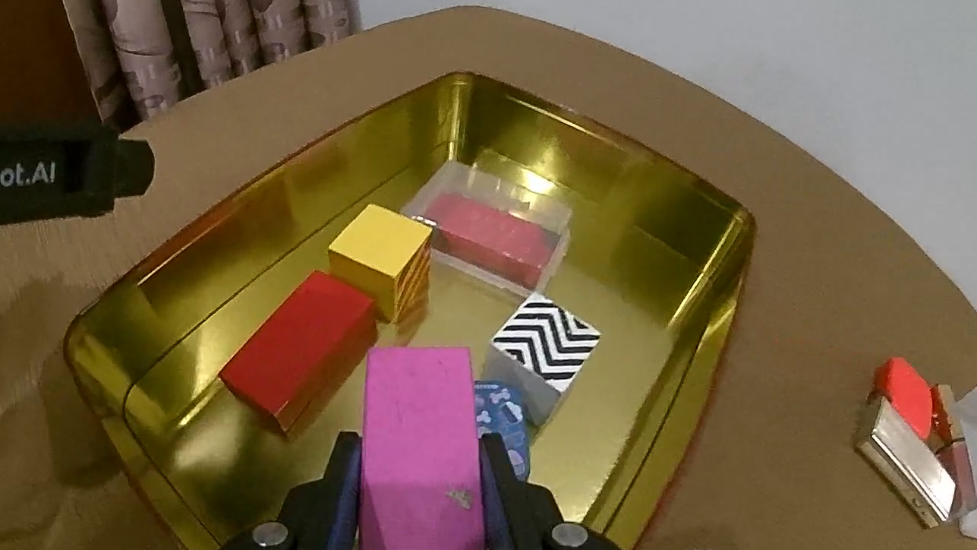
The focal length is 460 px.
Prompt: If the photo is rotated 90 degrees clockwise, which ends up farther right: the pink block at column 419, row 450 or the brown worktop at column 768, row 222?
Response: the brown worktop

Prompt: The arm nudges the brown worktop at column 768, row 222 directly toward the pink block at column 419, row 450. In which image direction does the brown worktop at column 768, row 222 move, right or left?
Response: left

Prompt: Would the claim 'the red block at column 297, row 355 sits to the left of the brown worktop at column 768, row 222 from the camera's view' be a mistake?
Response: no

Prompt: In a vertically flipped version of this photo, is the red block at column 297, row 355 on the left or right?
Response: left

